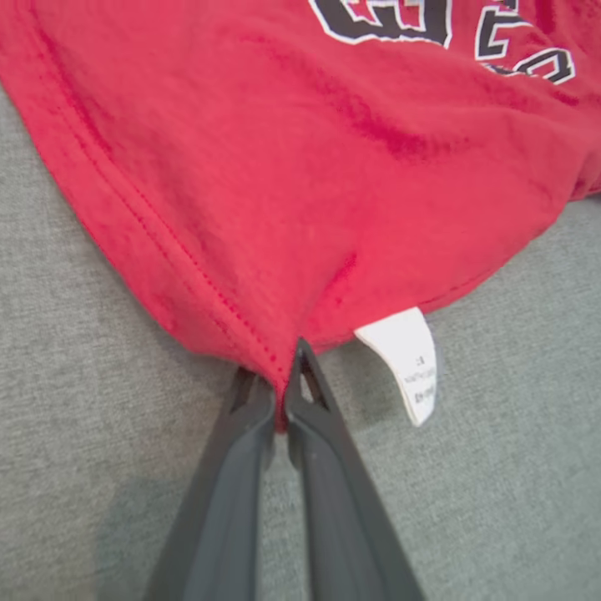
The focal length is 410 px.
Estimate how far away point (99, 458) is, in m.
0.10
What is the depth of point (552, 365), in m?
0.17
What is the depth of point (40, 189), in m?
0.12
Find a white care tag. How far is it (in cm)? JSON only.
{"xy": [406, 367], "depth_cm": 11.5}
